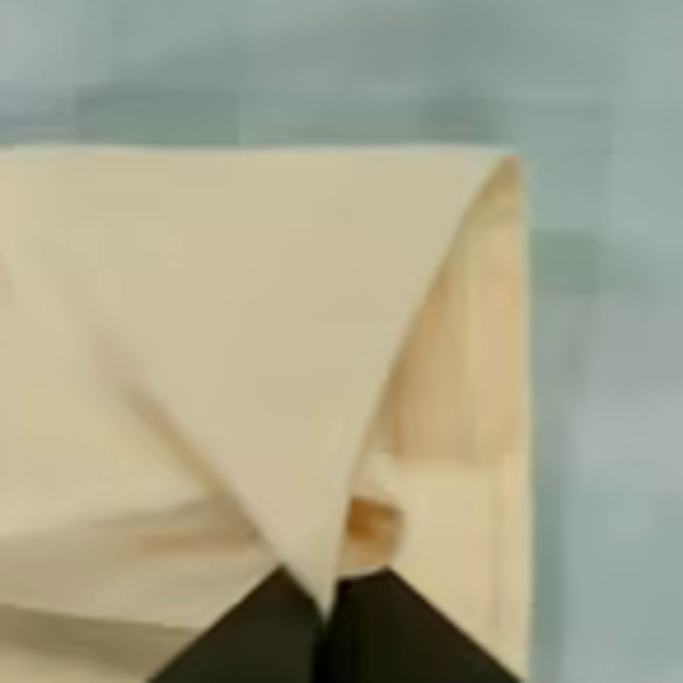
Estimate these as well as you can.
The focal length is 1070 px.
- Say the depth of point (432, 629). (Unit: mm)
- Around 151mm.
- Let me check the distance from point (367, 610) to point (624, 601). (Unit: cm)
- My estimate is 9.6cm.
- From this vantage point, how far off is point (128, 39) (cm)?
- 24.3cm, roughly.
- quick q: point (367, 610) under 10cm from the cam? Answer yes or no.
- No
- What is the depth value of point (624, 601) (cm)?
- The camera is 23.4cm from point (624, 601).
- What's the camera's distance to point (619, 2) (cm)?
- Looks like 21.9cm.
